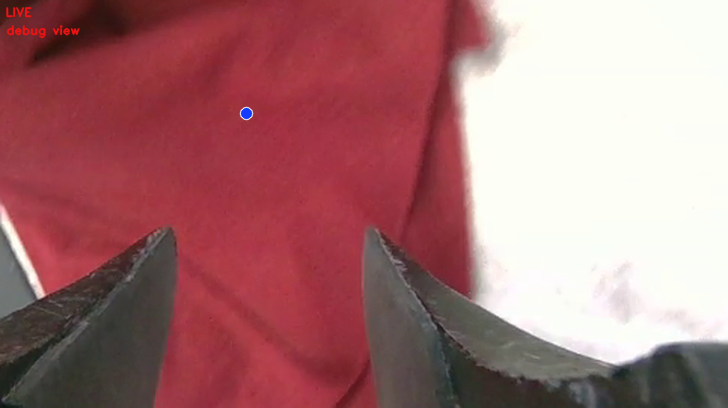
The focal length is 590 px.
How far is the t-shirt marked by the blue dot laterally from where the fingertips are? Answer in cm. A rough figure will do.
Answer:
left: 1 cm
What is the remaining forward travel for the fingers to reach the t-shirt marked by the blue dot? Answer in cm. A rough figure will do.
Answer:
about 6 cm
